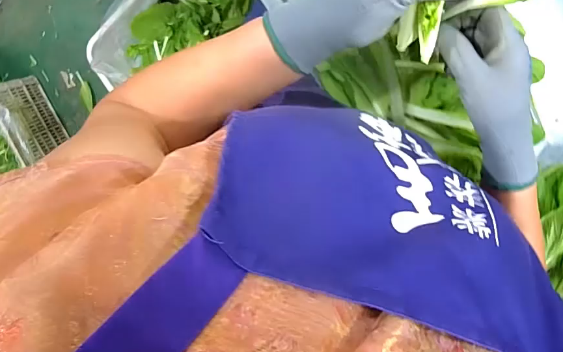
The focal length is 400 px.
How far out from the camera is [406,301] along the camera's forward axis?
0.558ft

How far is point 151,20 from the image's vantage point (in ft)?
3.387

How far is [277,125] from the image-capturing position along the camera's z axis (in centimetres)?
22.4

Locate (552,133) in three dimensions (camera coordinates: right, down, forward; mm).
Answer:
(355, -43, 439)

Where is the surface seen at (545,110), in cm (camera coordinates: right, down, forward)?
(34.0, -7.3, 43.1)

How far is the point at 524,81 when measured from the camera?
27.2 cm

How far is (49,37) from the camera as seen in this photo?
1415mm

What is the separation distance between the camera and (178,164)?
175 mm

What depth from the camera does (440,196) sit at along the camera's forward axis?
251mm

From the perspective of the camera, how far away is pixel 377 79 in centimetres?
42.0

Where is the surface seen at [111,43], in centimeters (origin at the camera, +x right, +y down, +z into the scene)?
(-48.8, -35.9, 101.9)

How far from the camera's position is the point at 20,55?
146.8 cm
